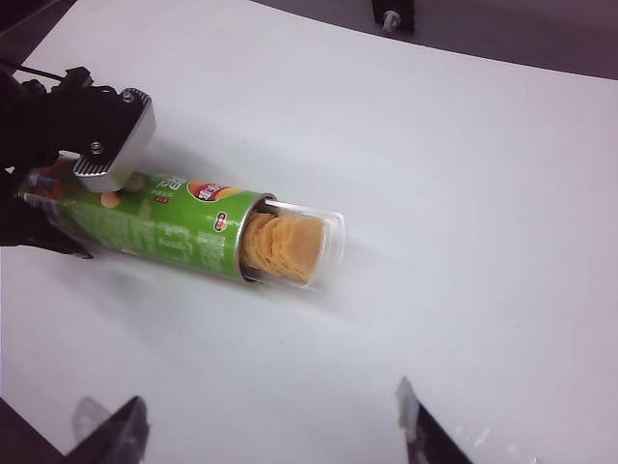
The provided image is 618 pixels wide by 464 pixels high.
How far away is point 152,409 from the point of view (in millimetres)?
332

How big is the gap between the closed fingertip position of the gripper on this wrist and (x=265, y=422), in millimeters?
239

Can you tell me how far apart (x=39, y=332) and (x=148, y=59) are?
0.299m

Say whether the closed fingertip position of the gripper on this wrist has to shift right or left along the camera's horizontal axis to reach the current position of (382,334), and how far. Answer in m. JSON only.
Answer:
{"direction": "right", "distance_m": 0.058}

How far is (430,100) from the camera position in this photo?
15.24 inches

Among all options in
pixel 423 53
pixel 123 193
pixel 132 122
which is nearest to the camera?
pixel 132 122

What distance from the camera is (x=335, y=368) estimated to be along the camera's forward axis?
316 millimetres

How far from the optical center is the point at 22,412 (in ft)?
1.159

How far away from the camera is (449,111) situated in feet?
1.242

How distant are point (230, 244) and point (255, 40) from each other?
0.866 ft

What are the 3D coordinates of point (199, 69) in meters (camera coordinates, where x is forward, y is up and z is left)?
(0.462, 0.169, 0.121)

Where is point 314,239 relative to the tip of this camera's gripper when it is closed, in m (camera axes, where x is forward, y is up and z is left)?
(0.211, 0.031, -0.009)

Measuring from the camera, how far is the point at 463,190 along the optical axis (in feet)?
1.146

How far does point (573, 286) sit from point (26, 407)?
1.400 ft

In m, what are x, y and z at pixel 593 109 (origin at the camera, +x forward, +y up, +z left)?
(0.351, 0.096, -0.222)

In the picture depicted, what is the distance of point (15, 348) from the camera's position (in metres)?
0.377

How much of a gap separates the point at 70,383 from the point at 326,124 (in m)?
0.306

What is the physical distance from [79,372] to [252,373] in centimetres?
14.6

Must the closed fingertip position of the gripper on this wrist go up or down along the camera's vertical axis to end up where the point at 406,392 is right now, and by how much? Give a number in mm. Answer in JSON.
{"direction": "down", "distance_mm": 74}

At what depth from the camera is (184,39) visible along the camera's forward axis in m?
0.484

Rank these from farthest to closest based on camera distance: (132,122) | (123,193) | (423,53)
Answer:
(423,53) > (123,193) > (132,122)

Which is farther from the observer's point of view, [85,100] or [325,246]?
[325,246]

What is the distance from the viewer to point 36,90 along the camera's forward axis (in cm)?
29.2

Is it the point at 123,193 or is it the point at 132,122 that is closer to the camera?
the point at 132,122

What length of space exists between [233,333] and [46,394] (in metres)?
0.161

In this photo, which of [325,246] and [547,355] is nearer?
[547,355]

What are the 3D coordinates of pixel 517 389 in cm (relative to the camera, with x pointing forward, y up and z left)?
(28.8, -10.3, -13.2)
